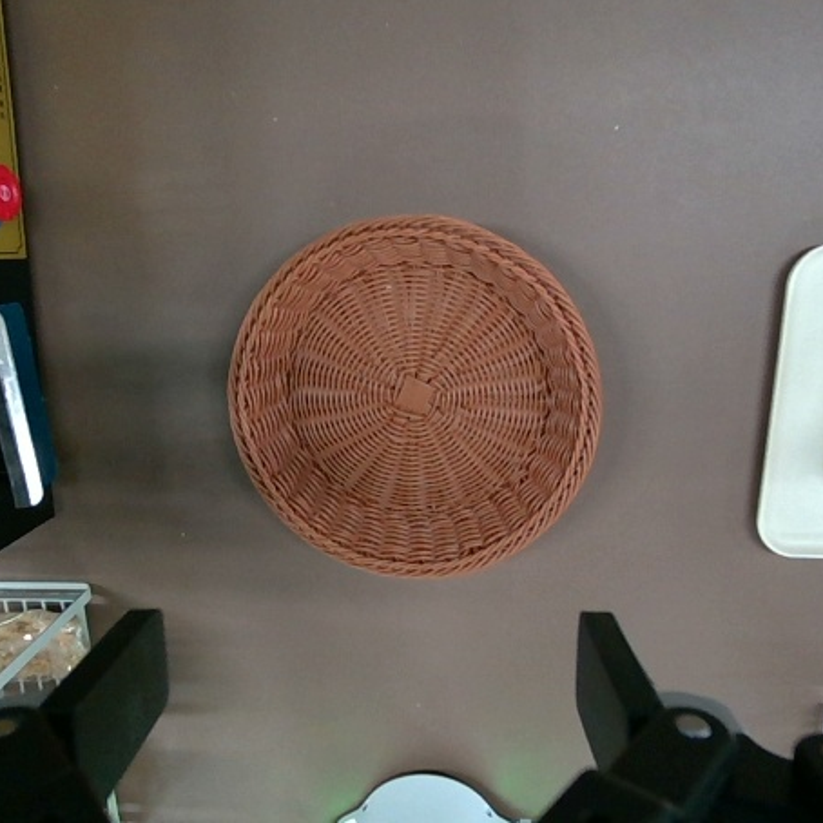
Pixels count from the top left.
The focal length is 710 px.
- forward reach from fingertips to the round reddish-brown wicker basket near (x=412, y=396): 0.432 meters
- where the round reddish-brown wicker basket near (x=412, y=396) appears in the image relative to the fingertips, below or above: above
